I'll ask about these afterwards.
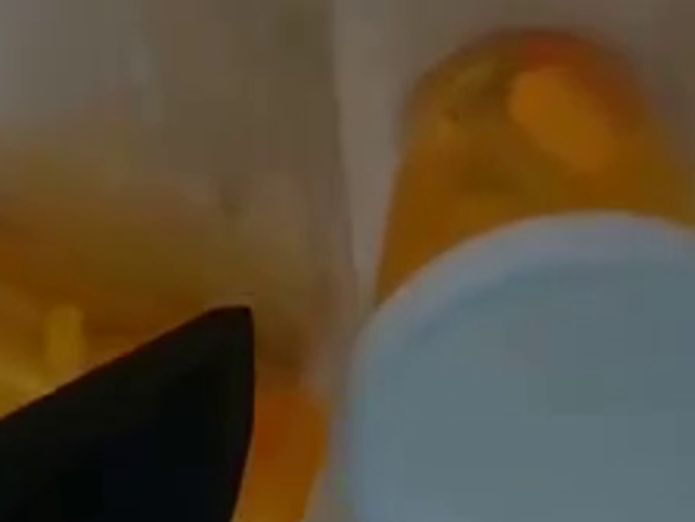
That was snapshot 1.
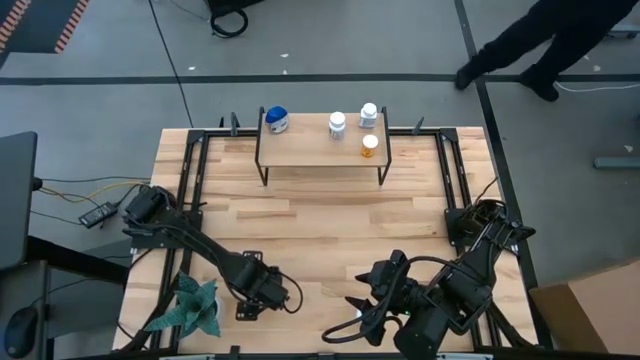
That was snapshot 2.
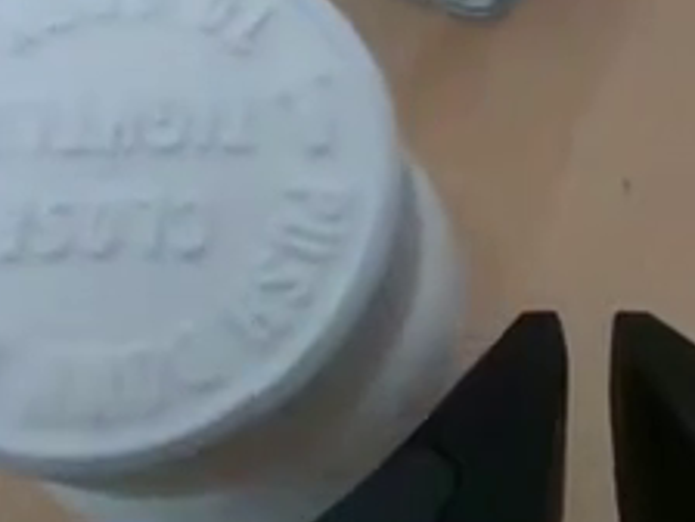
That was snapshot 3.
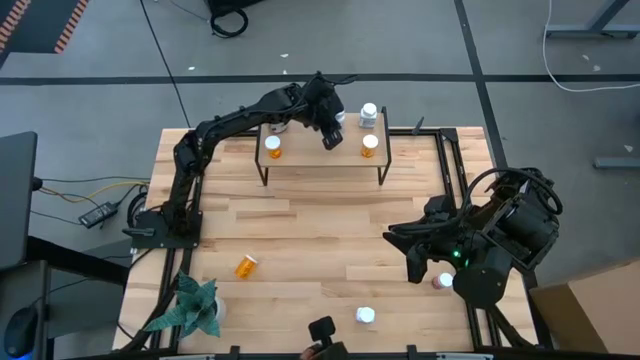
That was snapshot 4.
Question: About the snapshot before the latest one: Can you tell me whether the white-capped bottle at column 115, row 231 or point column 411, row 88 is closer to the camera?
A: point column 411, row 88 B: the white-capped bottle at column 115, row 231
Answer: B

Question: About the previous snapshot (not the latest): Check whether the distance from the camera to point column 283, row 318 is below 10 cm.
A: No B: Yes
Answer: B

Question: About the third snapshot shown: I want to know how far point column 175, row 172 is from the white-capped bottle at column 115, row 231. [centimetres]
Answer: 0.7 cm

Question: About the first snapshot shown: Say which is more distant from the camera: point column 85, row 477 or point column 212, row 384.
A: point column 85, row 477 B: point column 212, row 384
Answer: B

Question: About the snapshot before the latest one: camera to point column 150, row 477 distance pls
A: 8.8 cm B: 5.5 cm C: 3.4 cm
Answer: A

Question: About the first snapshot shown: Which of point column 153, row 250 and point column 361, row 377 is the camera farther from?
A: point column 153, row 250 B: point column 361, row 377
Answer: A

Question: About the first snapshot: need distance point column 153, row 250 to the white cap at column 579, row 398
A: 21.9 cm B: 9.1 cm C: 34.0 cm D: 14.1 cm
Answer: B

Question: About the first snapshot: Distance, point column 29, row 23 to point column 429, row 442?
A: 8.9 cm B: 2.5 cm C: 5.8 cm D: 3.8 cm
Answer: A

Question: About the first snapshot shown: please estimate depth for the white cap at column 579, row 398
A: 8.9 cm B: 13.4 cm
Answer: A

